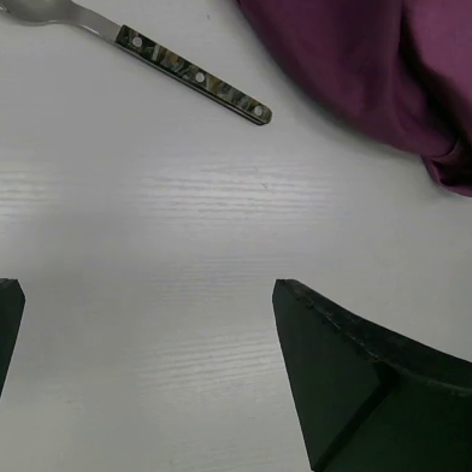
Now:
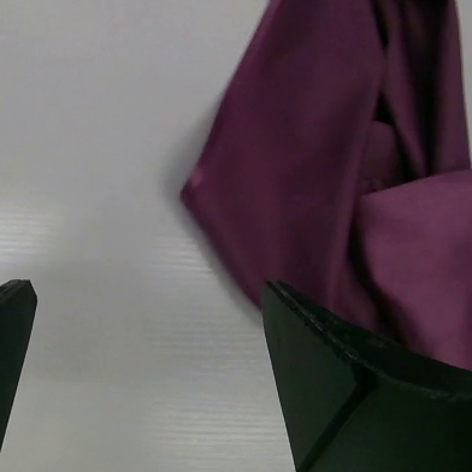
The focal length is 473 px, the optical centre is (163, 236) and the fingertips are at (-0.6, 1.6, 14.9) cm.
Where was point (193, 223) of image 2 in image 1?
[242, 17]
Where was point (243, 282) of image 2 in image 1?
[303, 80]
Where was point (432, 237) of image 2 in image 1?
out of view
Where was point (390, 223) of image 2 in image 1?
out of view
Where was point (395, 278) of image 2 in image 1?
[444, 56]
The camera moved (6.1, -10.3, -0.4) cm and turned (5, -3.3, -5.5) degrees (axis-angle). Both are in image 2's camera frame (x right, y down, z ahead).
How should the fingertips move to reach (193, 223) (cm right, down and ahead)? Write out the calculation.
In image 1: (242, 17)
Lens distortion: small
Corrected for the turn = (242, 17) rotated by (-5, 3.3, 5.5) degrees = (285, 72)
Shift in y = 72 − 223 = -151 px
Pixels from centre = 72 − 236 = -164 px
Depth = (focal length × move down − pixels from centre × move ahead) ÷ shift = (473 × (-10.3) − (-164) × (-0.4)) ÷ (-151) = (-4871.9 − 65.6) ÷ (-151) = -4937.5 ÷ (-151) = 32.7 cm
Right of the camera = (x − centre x) × depth ÷ focal length = (193 − 163) × 32.7 ÷ 473 = 2.1 cm
Down from the camera = (y − centre y) × depth ÷ focal length = (223 − 236) × 32.7 ÷ 473 = -0.9 cm
Offset = (right, down, depth) − fingertips = (2.1, -0.9, 32.7) − (-0.6, 1.6, 14.9) = (2.7, -2.5, 17.8) cm
Would closing now pinch that exact spot? no
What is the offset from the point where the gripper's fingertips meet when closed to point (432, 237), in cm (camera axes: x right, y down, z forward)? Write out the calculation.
In image 1: out of view, so can't triangulate
Depth by eye ≈ 30.6 cm
Right of the camera ≈ 17.6 cm
Down from the camera ≈ 0.1 cm
Offset = (right, down, depth) − fingertips = (17.6, 0.1, 30.6) − (-0.6, 1.6, 14.9) = (18.2, -1.5, 15.7) cm
Would closing now pinch that exact spot? no
